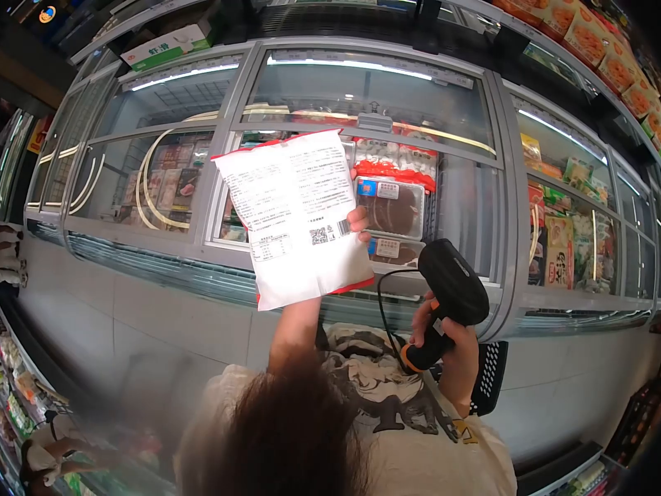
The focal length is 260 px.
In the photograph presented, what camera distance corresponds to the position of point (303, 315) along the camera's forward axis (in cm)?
37.2

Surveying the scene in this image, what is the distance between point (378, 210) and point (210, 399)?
0.665 meters

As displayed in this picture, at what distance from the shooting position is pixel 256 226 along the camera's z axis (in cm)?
27.7

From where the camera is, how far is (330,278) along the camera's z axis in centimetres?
32.0

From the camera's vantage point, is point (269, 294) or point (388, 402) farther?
point (269, 294)

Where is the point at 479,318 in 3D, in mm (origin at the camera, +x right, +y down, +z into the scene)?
(157, 73, 226)

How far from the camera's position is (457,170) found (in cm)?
71.5

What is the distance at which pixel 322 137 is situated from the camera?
0.953 ft

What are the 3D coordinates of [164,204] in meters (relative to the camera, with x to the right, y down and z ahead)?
(-0.617, -0.164, 0.793)

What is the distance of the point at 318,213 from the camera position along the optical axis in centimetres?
29.4

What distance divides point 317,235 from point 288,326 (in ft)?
0.516

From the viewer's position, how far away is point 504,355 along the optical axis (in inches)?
31.70

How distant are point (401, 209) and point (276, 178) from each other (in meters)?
0.563

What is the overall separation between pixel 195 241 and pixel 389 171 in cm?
67.5

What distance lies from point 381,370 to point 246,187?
303 millimetres

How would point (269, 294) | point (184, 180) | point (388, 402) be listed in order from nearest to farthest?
1. point (388, 402)
2. point (269, 294)
3. point (184, 180)

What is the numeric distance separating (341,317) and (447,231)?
0.436 metres

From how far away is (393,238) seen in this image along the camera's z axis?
0.750m

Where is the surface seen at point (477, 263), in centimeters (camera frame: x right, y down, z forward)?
(37.1, 3.8, 56.4)

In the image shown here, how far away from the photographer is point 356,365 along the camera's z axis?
0.317 meters

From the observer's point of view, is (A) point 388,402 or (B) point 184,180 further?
(B) point 184,180

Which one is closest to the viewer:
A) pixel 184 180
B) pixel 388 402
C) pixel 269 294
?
pixel 388 402
